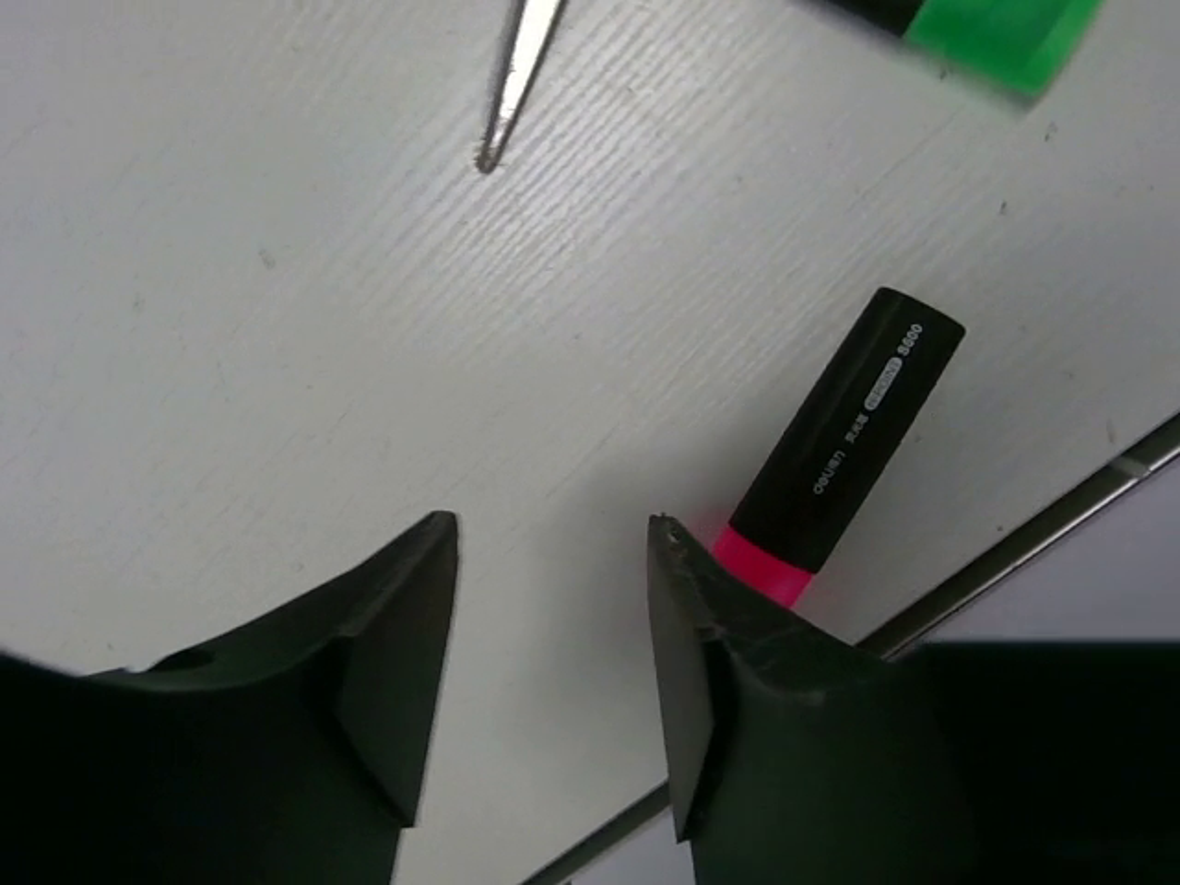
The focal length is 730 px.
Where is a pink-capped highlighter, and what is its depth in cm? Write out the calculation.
Location: (821, 471)
Edges: (796, 418), (880, 471)
Span in the image = sqrt((880 - 796)^2 + (471 - 418)^2) = 99 px
Physical span ≈ 2.5 cm
Distance = focal length * physical span / span in the image = 730 * 2.5 / 99 = 18.4 cm
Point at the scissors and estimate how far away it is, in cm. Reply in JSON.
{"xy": [526, 35], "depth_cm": 18.4}
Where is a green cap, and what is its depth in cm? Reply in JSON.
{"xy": [1018, 41], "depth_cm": 15.4}
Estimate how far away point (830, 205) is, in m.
0.182
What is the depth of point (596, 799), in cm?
23.9
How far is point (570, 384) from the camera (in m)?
0.206
